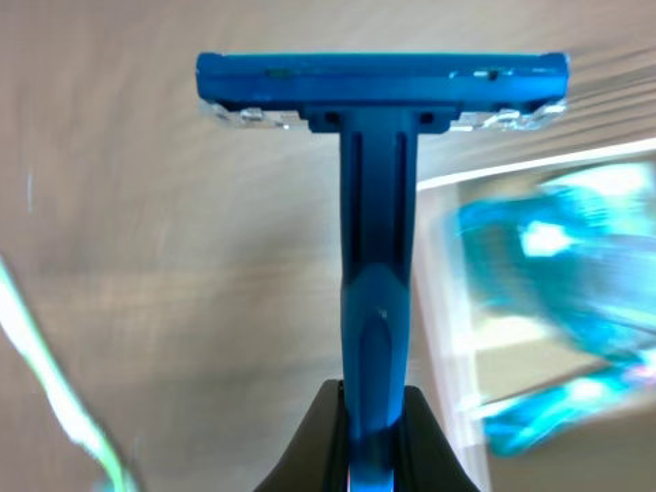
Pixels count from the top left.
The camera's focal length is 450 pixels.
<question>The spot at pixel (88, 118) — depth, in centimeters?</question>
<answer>28.7 centimeters</answer>
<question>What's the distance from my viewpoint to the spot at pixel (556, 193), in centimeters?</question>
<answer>28.8 centimeters</answer>
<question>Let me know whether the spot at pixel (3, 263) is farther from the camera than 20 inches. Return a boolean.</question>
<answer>False</answer>
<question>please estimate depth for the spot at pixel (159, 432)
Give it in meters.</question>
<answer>0.299 meters</answer>
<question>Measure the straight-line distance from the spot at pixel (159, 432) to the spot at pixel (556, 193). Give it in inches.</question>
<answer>12.2 inches</answer>
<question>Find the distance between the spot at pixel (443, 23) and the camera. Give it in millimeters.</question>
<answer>284 millimeters</answer>
